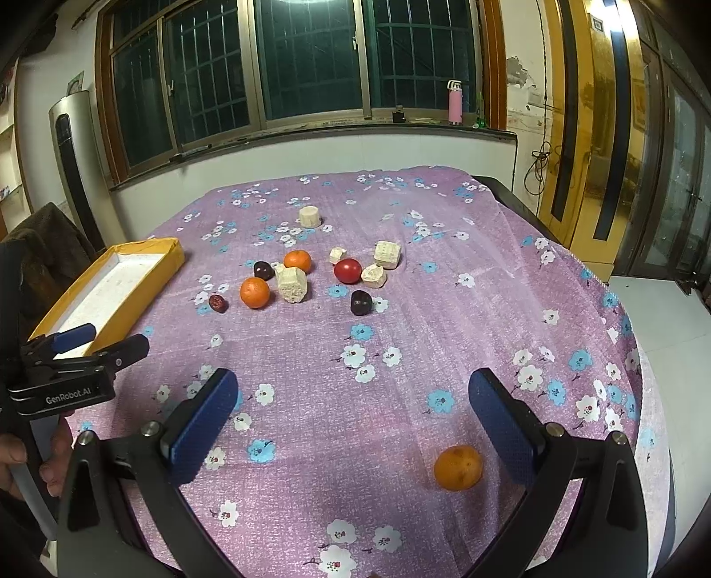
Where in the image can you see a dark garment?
[49,240]

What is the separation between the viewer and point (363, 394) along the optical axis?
8.06 inches

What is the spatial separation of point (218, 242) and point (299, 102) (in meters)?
1.225

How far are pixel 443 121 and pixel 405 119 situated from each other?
20.4 centimetres

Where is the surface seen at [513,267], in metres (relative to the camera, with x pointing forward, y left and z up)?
(0.313, -0.211, 0.033)

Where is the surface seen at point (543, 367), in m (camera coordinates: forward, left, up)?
(0.177, -0.155, -0.061)

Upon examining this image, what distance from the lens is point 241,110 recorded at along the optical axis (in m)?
1.287

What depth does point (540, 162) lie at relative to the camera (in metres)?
1.054

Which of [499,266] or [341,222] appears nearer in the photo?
[499,266]

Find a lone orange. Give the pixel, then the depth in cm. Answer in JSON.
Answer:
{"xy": [458, 467], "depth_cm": 12.8}

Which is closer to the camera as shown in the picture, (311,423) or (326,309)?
(311,423)

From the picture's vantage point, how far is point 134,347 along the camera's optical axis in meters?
0.144

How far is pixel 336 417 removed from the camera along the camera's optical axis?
0.189 meters

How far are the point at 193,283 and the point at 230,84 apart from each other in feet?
5.220

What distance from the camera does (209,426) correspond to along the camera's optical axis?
7.9cm

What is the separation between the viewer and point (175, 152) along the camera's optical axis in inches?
52.26

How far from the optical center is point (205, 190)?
1.408 metres

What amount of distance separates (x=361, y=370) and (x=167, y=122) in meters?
2.023

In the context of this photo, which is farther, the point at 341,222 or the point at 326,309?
the point at 341,222
